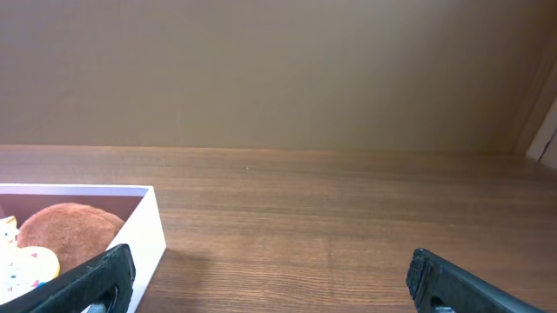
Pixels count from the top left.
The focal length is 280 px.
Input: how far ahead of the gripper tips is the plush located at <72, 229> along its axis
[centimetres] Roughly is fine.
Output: 14 cm.
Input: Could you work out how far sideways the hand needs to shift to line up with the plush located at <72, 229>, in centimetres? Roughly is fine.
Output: Left 19 cm.
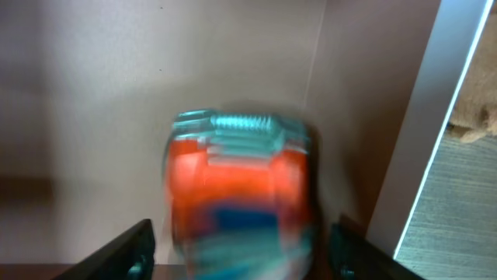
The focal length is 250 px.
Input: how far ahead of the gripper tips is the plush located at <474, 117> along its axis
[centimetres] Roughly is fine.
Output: 5 cm.
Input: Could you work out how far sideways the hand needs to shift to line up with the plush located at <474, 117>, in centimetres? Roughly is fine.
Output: Right 12 cm.
